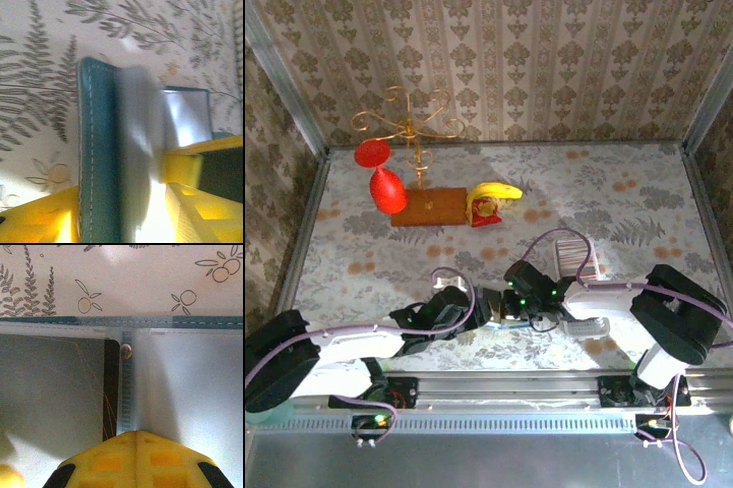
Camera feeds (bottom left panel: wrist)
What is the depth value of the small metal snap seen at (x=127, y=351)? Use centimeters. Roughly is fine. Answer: ~8 cm.
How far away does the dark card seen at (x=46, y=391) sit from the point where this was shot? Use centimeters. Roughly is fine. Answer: ~11 cm.
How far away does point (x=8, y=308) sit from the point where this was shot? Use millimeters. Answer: ~138 mm.
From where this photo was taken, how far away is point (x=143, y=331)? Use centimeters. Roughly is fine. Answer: ~8 cm.
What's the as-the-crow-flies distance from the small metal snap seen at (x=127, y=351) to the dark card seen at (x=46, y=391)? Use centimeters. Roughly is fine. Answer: ~5 cm.
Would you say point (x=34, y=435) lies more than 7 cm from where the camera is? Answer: Yep.
